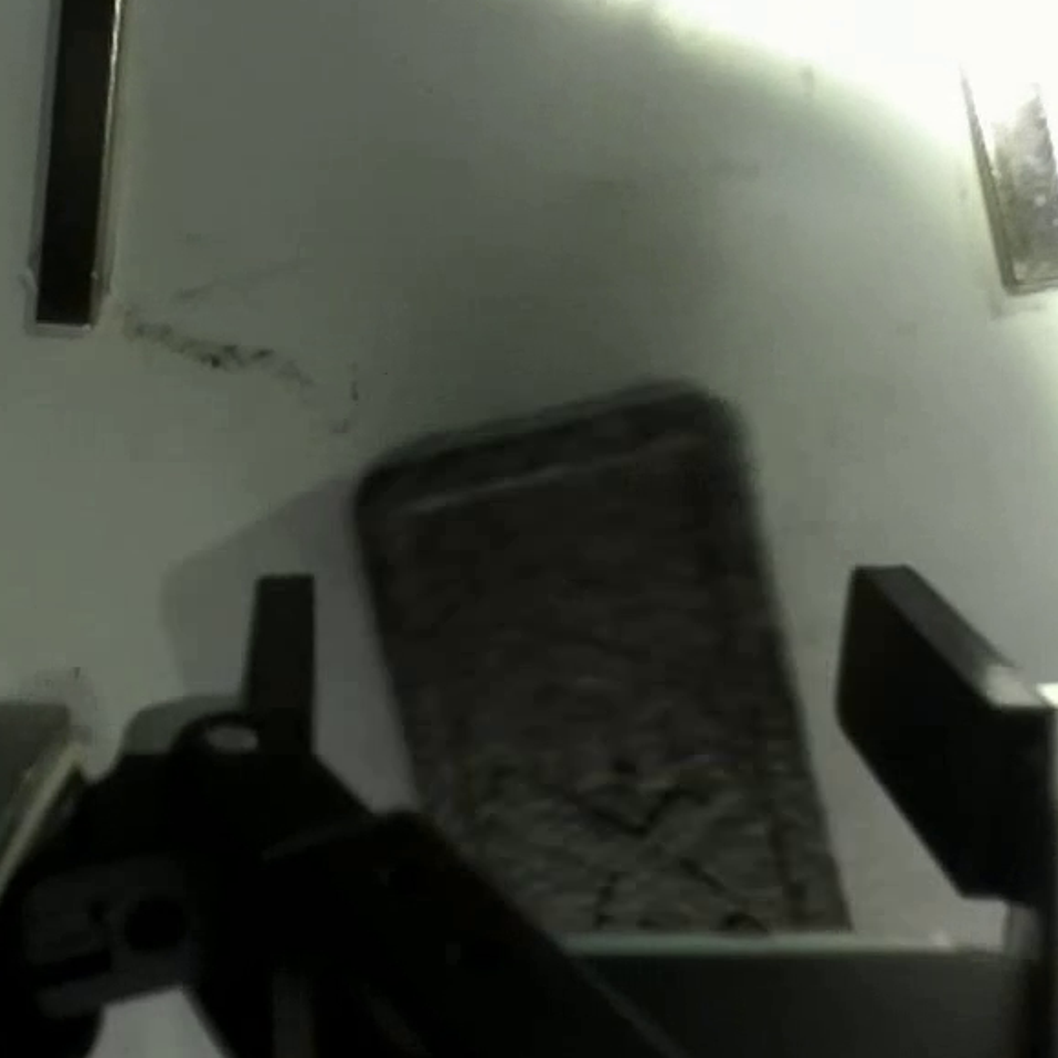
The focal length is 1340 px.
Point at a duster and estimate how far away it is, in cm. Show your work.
Pixel: (569, 527)
Edges: (400, 730), (784, 647)
Size in the image = √((784 − 400)² + (730 − 647)²) = 393 px
Physical size ≈ 6.0 cm
Distance = focal length × physical size ÷ size in the image = 1340 × 6.0 ÷ 393 = 20.5 cm
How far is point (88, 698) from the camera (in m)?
0.222
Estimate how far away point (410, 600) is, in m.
0.212
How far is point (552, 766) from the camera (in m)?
0.205
